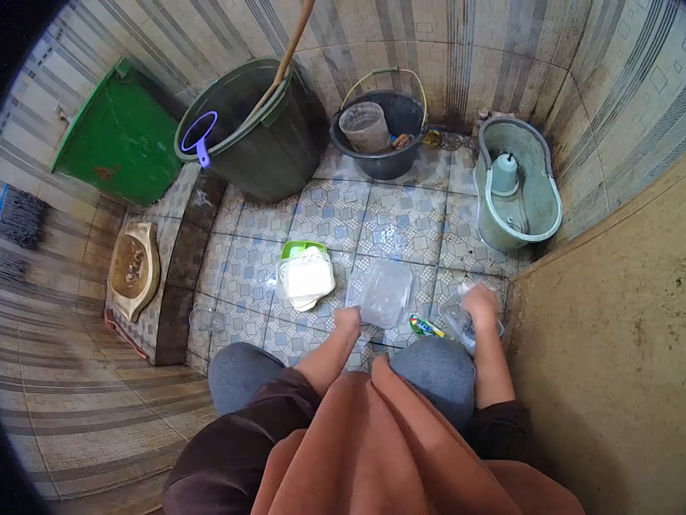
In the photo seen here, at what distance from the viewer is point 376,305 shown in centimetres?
71.8

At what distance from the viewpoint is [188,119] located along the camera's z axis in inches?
26.70

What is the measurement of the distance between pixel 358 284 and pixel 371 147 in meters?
0.416

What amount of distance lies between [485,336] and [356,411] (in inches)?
10.05

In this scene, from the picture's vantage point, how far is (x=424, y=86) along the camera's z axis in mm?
652

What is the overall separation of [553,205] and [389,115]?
1.940 feet

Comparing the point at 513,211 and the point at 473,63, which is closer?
the point at 473,63

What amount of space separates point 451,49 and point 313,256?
70.2 cm

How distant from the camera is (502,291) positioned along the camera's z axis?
0.663 m

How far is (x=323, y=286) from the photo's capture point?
0.721m

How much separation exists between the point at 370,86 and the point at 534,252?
73.0 centimetres

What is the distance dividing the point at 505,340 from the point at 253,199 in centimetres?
98.9

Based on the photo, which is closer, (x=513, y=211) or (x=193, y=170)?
(x=513, y=211)

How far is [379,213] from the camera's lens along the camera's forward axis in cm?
83.0

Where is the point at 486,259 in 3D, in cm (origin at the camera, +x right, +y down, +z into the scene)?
(42.1, 0.4, 69.7)

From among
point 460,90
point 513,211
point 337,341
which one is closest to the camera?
point 337,341

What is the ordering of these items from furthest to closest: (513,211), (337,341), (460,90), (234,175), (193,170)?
(193,170), (234,175), (513,211), (460,90), (337,341)

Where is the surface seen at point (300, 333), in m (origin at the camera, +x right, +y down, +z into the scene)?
(-0.139, 0.238, 0.806)

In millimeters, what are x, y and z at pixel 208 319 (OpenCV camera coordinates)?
(-519, 228, 896)

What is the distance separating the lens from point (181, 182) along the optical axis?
3.010 ft

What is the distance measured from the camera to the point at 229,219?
100.6cm

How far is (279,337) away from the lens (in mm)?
821
